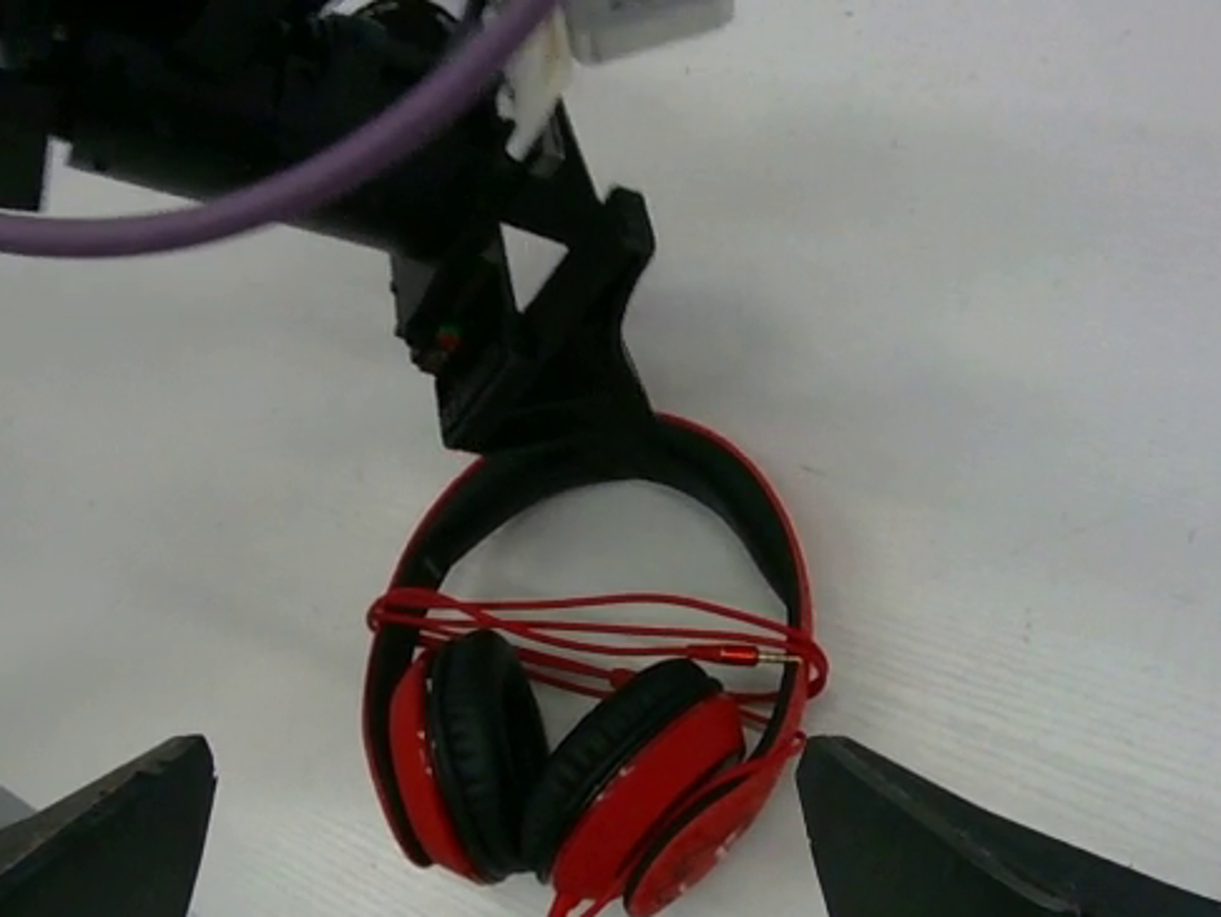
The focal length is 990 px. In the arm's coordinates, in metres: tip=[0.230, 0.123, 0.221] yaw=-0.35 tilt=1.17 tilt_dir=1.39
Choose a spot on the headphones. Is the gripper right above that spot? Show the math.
Headphones: at (636, 805)
Going straight down, the gripper lands at: (716, 811)
Offset right in the image ≈ -0.020 m
Offset up in the image ≈ 0.002 m
Image right, in the arm's axes = (cos(yaw), sin(yaw)) = (cos(-0.35), sin(-0.35)) = (0.939, -0.343)
Image up, in the arm's axes = (-sin(yaw), cos(yaw)) = (0.343, 0.939)
Move = offset right × image right + offset up × image up = -0.020 × (0.939, -0.343) + 0.002 × (0.343, 0.939) = (-0.018, 0.009) m
Target = tip + move = (0.230, 0.123) + (-0.018, 0.009) = (0.212, 0.132) m
Length of the move = √((-0.018)² + 0.009²) = 0.02012 m
Lined up (within 0.02 m)? 0.02012 ≥ 0.02, so no
